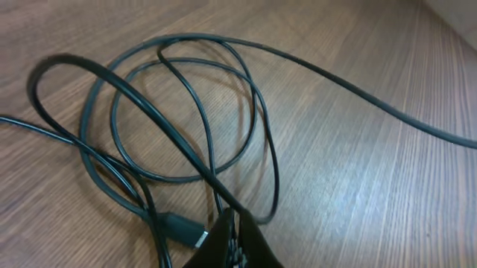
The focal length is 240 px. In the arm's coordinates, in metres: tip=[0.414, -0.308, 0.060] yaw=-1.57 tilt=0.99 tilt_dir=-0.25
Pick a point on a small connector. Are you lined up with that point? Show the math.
Small connector: pixel (182, 230)
Spot straight below the gripper: (200, 234)
Error right in the image ≈ -0.011 m
Error up in the image ≈ 0.001 m
Image right, in the arm's axes = (cos(yaw), sin(yaw)) = (cos(-1.57), sin(-1.57)) = (0.001, -1.000)
Image up, in the arm's axes = (-sin(yaw), cos(yaw)) = (1.000, 0.001)
Move = error right × image right + error up × image up = -0.011 × (0.001, -1.000) + 0.001 × (1.000, 0.001) = (0.001, 0.011) m
New position = tip + move = (0.414, -0.308) + (0.001, 0.011) = (0.415, -0.297) m
Length of the move = √(0.001² + 0.011²) = 0.011 m
Lined up (within 0.02 m)? 0.011 < 0.02, so yes
